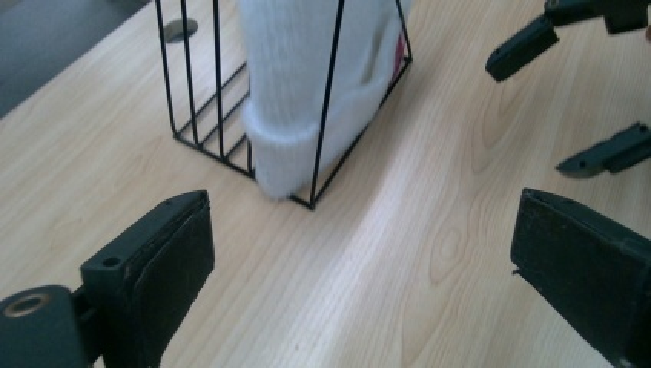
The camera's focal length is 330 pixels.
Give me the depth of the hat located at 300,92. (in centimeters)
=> 20.3
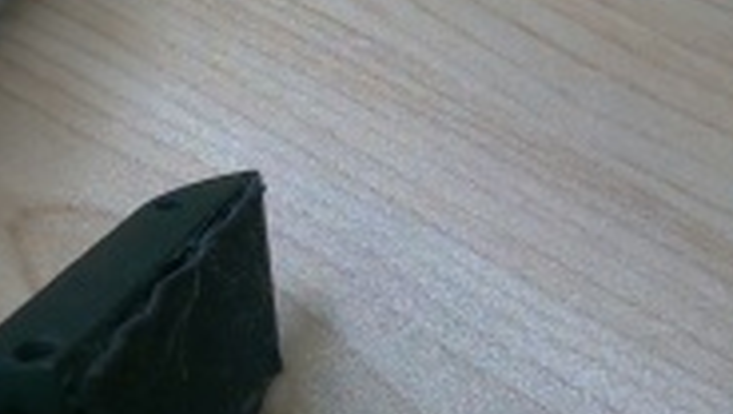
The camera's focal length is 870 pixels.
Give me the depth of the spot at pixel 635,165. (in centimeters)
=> 10.8
